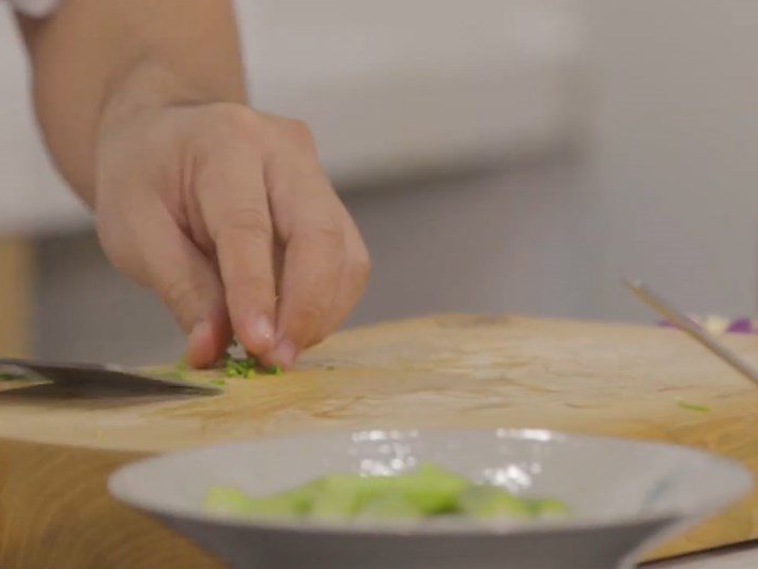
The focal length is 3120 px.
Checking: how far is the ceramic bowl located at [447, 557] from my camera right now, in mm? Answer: 1120
